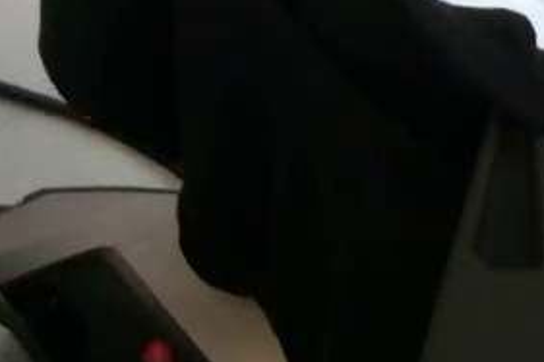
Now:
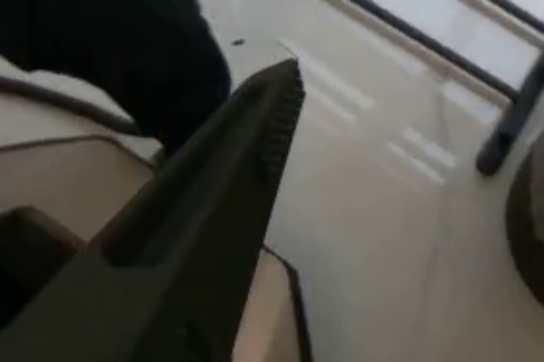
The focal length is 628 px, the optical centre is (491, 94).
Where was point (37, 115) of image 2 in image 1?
[129, 160]
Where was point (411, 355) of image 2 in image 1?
out of view
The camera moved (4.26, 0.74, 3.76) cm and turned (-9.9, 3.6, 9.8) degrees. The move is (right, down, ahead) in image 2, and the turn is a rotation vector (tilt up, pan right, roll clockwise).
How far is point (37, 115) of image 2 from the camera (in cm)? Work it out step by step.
Same point in image 1: (129, 160)
Lens distortion: too large to triangulate
Estimated depth ≈ 80.1 cm
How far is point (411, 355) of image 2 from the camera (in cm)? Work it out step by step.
Same point in image 1: out of view, so can't triangulate
Estimated depth ≈ 91.0 cm
